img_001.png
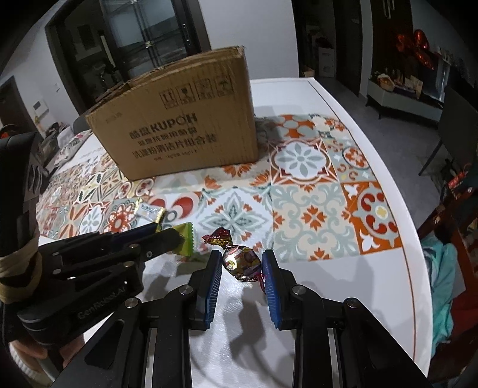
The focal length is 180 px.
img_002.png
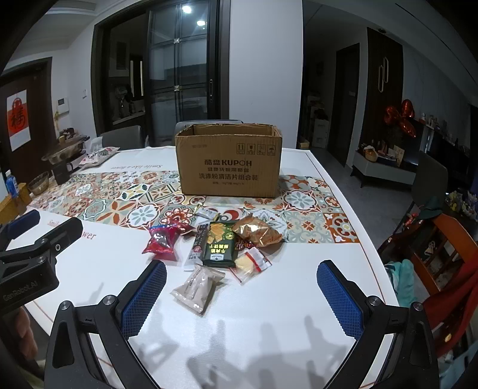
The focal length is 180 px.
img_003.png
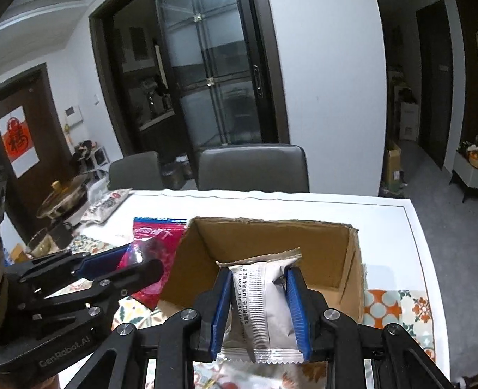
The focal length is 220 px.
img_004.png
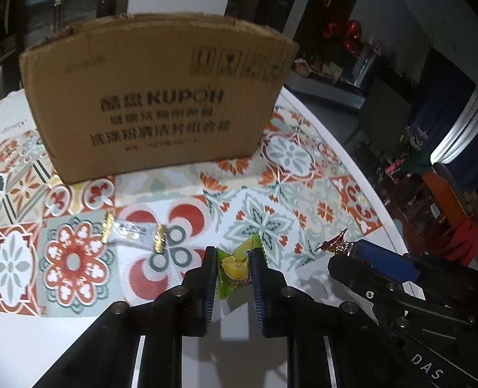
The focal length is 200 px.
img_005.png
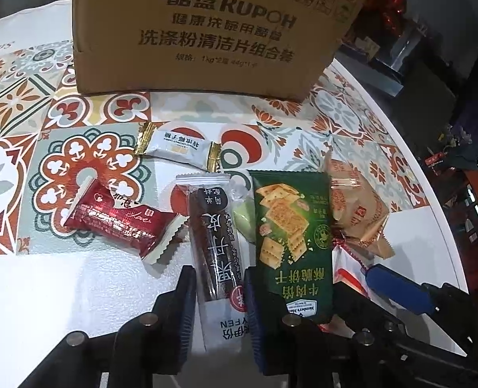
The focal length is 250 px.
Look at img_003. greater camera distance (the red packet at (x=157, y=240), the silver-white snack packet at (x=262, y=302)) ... red packet
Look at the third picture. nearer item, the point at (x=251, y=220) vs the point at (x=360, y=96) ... point at (x=251, y=220)
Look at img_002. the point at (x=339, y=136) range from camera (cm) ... 276.4
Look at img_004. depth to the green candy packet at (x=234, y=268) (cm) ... 12.5
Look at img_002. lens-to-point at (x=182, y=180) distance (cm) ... 42.3
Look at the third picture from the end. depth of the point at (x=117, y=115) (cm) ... 172.6
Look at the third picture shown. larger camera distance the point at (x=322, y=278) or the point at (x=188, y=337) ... point at (x=322, y=278)
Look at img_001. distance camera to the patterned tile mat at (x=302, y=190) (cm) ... 21.7
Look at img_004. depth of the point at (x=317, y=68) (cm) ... 201.3
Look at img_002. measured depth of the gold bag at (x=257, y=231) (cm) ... 29.6
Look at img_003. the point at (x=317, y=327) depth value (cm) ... 6.6
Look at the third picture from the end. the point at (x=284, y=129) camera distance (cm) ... 128.4
